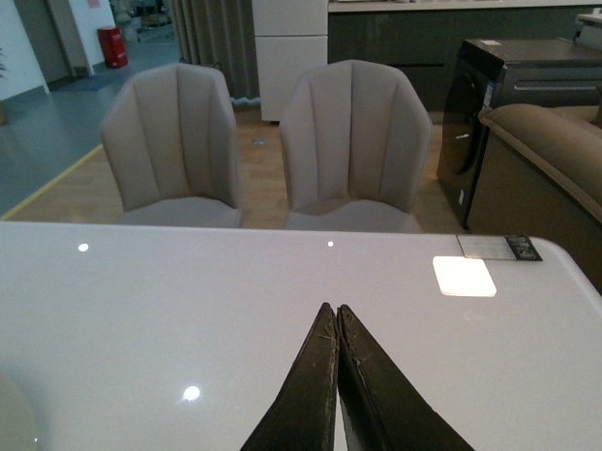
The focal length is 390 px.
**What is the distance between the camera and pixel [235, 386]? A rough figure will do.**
Roughly 48 centimetres.

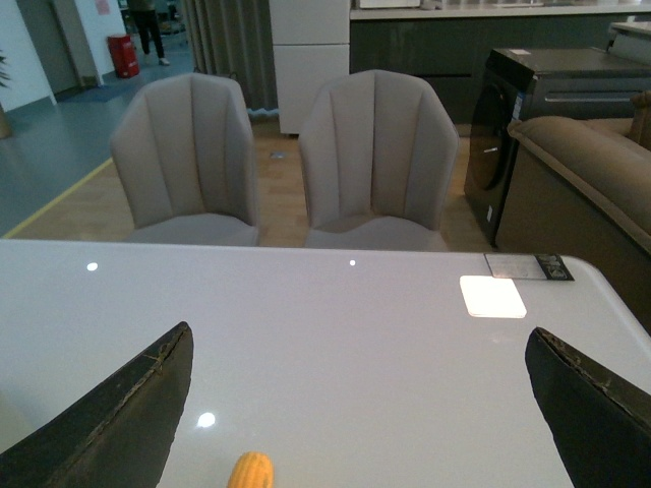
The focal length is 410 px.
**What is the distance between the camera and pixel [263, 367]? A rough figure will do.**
Roughly 54 centimetres.

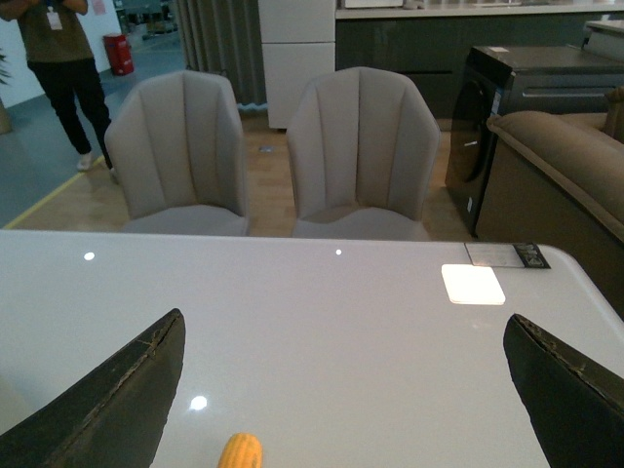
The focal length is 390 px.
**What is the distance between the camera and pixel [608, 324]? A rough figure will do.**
Roughly 58 centimetres.

